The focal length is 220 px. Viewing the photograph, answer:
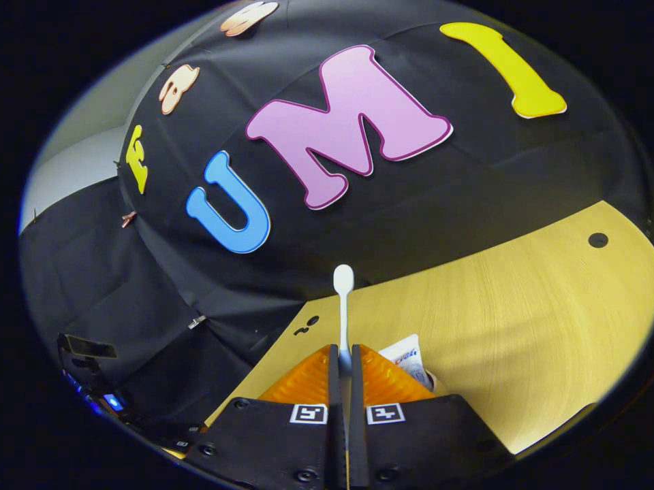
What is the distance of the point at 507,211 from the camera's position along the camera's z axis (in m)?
0.347

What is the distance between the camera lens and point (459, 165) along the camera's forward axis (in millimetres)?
338

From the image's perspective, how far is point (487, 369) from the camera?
20.5 centimetres

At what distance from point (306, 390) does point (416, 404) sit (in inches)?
1.96

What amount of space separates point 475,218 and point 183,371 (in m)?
1.343

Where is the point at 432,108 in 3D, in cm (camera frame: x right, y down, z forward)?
(18.2, -28.0, 28.6)

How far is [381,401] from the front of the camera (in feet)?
0.227

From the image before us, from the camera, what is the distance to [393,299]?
21.53 inches

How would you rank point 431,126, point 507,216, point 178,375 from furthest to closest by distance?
point 178,375
point 507,216
point 431,126

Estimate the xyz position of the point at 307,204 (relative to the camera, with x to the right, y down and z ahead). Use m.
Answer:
(-0.047, -0.111, 0.522)

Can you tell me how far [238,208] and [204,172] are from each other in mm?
175

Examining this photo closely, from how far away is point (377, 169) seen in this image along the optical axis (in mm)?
409

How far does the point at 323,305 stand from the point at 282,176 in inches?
21.06

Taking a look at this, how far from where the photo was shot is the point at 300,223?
1.875 feet

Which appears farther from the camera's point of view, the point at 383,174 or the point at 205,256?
the point at 205,256

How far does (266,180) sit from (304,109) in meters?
0.221

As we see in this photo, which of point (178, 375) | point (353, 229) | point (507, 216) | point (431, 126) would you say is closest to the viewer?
point (431, 126)

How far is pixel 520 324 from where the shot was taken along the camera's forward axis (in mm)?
223

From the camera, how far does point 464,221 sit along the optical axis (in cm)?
40.9

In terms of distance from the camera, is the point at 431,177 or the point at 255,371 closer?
the point at 431,177

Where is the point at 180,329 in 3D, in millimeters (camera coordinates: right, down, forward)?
(-704, 444, 802)

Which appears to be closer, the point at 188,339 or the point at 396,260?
the point at 396,260

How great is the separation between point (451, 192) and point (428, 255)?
19.8cm
